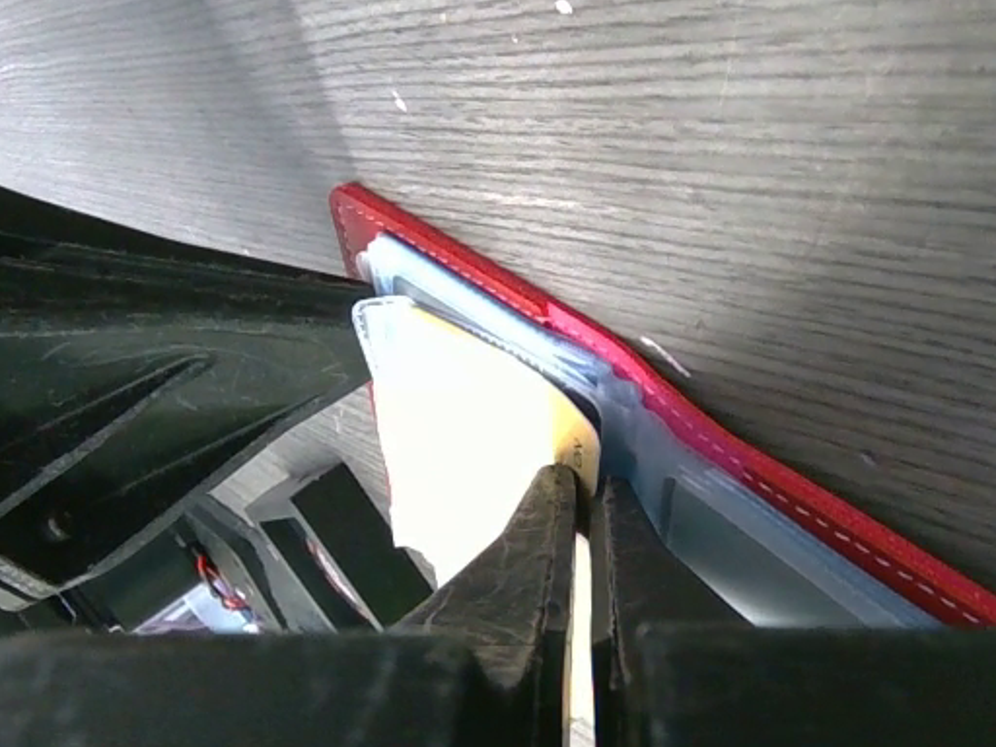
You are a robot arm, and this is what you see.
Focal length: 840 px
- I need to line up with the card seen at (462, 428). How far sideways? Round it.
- Left: 1 inch.
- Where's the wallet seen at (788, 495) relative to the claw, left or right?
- Right.
